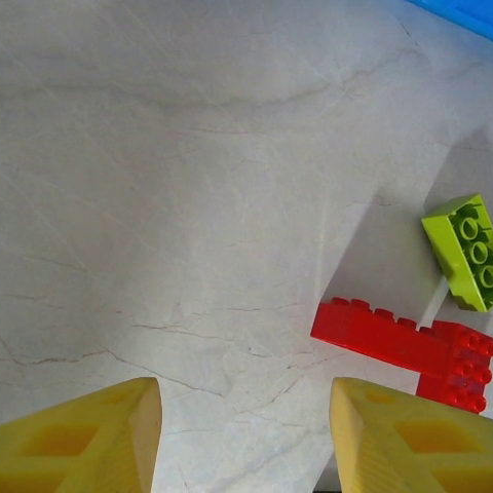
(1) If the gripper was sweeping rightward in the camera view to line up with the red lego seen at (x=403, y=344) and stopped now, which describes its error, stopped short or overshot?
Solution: stopped short
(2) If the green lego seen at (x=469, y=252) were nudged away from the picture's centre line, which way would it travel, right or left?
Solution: right
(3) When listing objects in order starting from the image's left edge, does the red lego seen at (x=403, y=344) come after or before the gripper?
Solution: after
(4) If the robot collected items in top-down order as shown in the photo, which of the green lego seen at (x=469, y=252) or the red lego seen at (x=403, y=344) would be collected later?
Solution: the red lego
